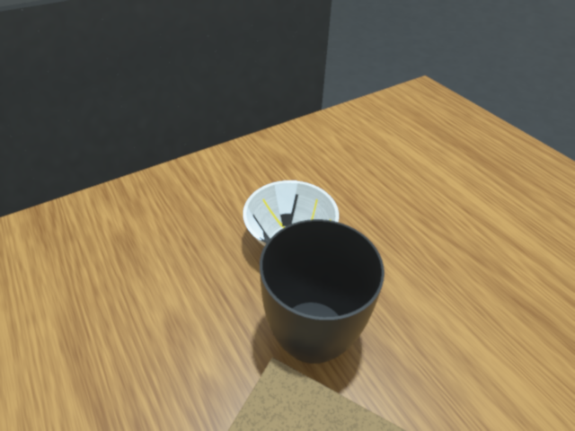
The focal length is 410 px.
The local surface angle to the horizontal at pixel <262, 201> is 63 degrees.
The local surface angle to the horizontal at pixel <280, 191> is 65 degrees.
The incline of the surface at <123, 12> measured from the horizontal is 90 degrees.
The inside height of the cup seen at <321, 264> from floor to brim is 10.2 centimetres.
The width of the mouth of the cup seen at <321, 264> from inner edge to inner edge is 9.0 centimetres.
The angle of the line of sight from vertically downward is 44 degrees.
